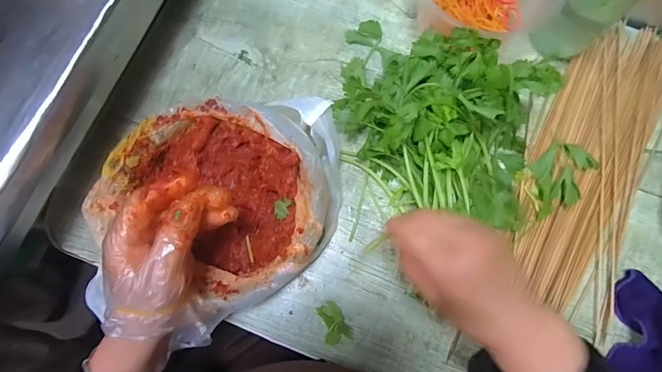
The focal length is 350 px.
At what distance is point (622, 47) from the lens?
0.477 meters

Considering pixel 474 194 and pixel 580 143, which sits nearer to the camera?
pixel 474 194

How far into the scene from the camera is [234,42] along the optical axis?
47.1 cm

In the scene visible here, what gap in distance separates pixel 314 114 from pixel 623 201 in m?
0.388

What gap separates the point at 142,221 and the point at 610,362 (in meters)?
0.504

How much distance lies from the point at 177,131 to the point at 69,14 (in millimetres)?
141

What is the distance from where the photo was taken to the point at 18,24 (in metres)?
0.332

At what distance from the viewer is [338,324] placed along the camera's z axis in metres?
0.394

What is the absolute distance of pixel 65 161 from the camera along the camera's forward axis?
37.1 cm

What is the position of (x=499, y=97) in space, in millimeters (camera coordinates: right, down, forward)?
(190, -100, 399)

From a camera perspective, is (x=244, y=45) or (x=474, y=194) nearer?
(x=474, y=194)

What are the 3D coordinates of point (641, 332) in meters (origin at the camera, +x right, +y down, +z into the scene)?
(0.336, 0.158, 0.383)

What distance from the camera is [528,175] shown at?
1.409 ft

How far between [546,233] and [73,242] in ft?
1.813

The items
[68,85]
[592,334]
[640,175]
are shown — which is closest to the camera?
[68,85]

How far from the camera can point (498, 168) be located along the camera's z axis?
1.431 feet

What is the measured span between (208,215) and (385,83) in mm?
266

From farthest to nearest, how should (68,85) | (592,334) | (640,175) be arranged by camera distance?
(640,175) → (592,334) → (68,85)

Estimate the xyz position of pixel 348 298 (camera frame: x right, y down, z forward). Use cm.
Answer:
(2.0, 12.8, 40.3)

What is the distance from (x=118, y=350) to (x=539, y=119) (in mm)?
522

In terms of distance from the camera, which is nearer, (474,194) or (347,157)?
(474,194)

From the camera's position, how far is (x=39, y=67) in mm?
327

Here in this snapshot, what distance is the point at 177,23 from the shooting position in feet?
1.550
